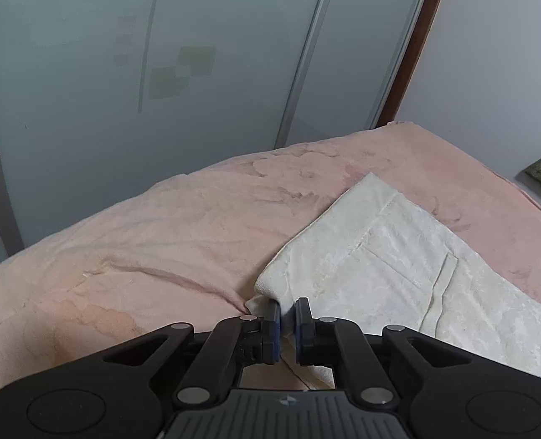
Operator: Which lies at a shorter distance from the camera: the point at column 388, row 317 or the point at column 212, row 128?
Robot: point at column 388, row 317
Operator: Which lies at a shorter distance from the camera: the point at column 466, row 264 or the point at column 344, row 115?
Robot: point at column 466, row 264
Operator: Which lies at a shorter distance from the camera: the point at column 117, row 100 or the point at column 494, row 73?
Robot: point at column 117, row 100
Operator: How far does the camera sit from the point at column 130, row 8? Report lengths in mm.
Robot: 376
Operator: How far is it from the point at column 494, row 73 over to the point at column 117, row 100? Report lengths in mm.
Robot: 1478
